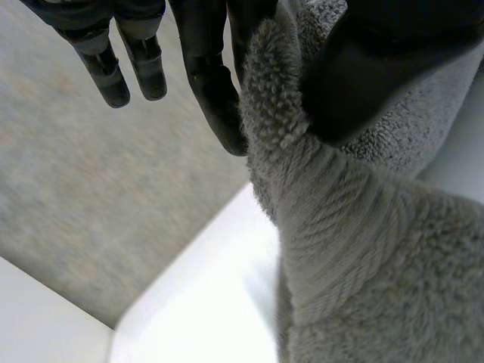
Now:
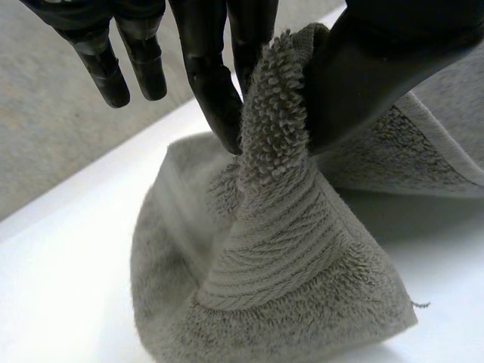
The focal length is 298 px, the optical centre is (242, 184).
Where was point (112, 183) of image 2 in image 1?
[240, 239]
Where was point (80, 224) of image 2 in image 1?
[222, 290]
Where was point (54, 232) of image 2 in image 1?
[199, 300]
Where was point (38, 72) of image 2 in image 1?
[156, 148]
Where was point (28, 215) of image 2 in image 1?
[168, 282]
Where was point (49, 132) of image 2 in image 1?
[172, 199]
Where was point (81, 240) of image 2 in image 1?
[228, 308]
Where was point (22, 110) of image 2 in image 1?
[148, 184]
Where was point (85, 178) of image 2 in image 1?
[210, 236]
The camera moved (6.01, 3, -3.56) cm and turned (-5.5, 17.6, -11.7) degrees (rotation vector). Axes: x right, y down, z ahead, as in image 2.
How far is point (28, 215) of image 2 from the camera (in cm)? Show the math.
In image 1: (168, 282)
Lens distortion: small
With the camera's turn undone = (168, 282) rotated by (5.5, -17.6, 11.7) degrees = (44, 234)
Shift in y = 234 - 215 = 19 px
Pixels from centre = 234 - 184 = 50 px
Depth = (focal length · move down - pixels from centre · move ahead) / shift = (298 · 3 - 50 · (-3.56)) / 19 = (894 - (-178)) / 19 = 1072 / 19 = 56.4 cm
